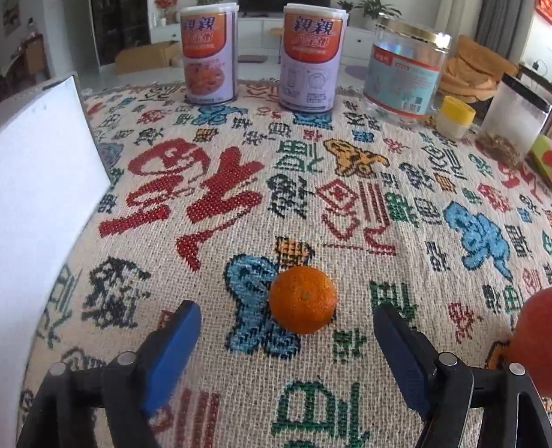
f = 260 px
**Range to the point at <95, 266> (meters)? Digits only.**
0.138

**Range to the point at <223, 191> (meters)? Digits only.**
0.184

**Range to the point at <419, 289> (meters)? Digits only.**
0.137

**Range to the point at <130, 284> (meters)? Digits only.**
0.133

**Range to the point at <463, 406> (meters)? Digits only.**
0.043

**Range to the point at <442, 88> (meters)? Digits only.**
1.317

